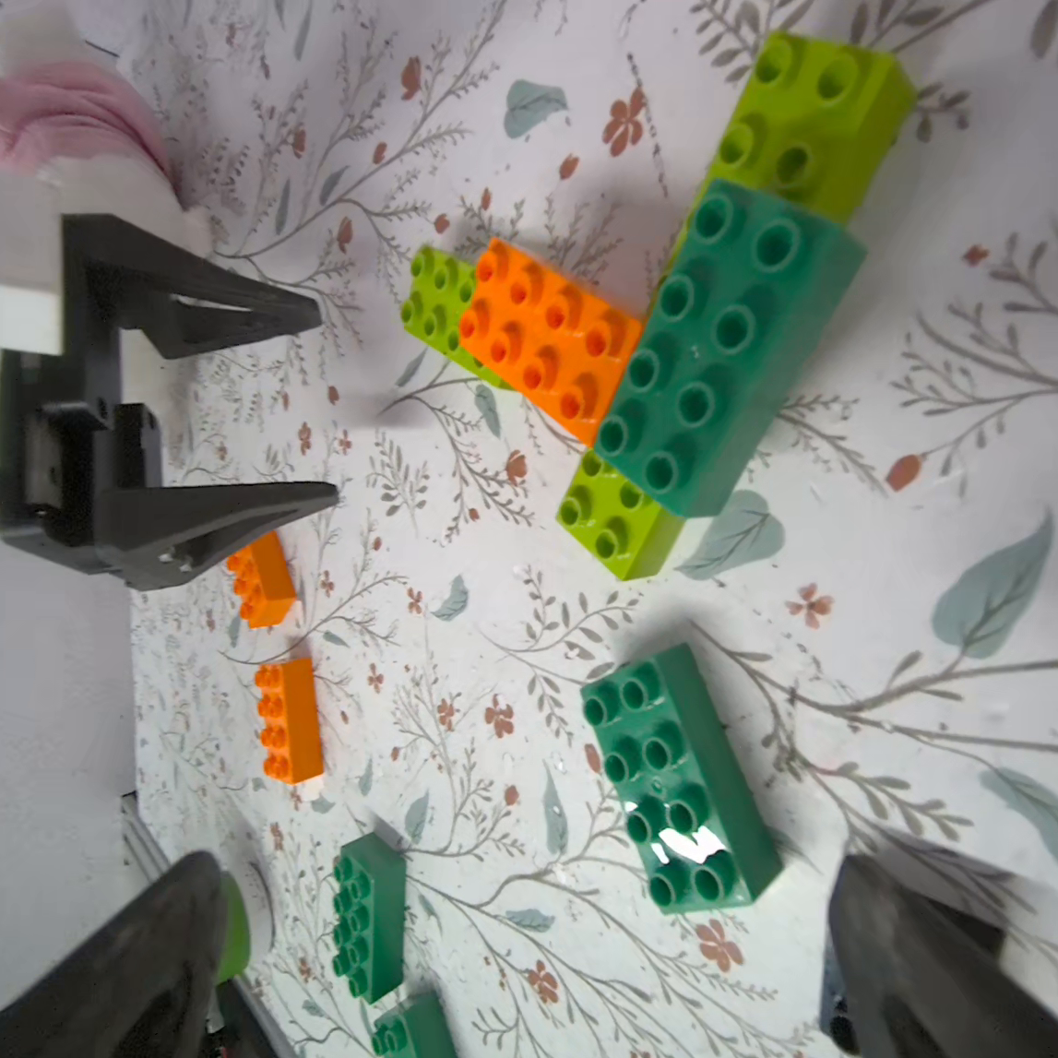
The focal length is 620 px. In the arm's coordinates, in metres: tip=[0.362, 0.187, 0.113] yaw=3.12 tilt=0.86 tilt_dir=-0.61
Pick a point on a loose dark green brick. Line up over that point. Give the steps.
Loose dark green brick: pixel (681, 776)
Spot straight below the gripper: (794, 733)
Error right in the picture ≈ -0.024 m
Error up in the picture ≈ -0.013 m
Picture right, in the arm's axes = (cos(yaw), sin(yaw)) = (cos(3.12), sin(3.12)) = (-1.000, 0.022)
Picture up, in the arm's axes = (-sin(yaw), cos(yaw)) = (-0.022, -1.000)
Move = error right * picture right + error up * picture up = -0.024 * (-1.000, 0.022) + (-0.013) * (-0.022, -1.000) = (0.024, 0.012) m
Goal = tip + move = (0.362, 0.187) + (0.024, 0.012) = (0.386, 0.199) m
Length of the move = sqrt(0.024^2 + 0.012^2) = 0.027 m
Lined up before the move (within 0.02 m)? 0.027 >= 0.02, so no
